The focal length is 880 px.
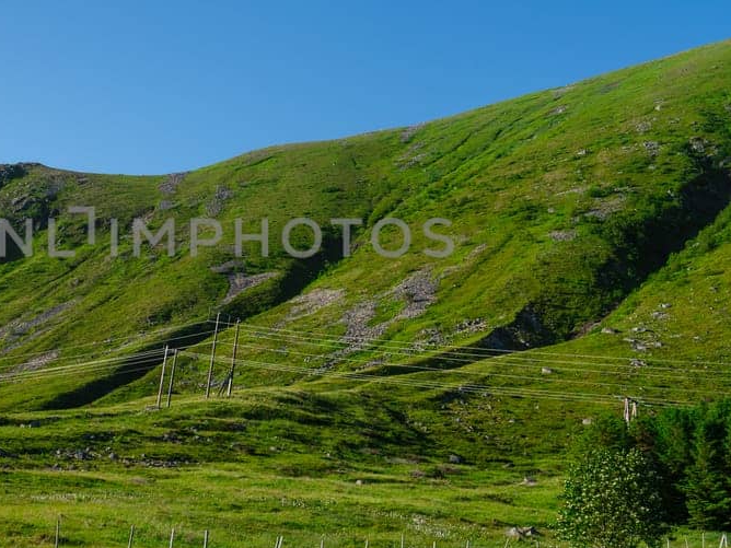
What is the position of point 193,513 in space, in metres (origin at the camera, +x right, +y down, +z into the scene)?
(-14.09, 19.26, 69.51)

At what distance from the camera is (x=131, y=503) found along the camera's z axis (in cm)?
7287

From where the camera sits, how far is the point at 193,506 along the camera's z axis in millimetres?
74202

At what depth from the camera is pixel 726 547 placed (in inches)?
3310

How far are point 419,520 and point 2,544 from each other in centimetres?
4062

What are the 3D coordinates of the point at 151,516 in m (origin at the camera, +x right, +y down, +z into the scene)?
(-16.42, 18.51, 65.25)

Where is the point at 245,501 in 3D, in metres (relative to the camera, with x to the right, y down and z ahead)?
(-11.37, 20.84, 80.07)

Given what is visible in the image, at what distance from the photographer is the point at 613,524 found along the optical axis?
56.1 metres

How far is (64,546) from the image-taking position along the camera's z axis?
48789 millimetres

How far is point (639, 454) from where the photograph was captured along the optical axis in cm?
6137

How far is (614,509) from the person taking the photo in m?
55.8

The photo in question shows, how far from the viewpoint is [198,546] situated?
54959mm

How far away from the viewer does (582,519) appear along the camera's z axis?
187 ft

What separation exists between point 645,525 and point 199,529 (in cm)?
2835
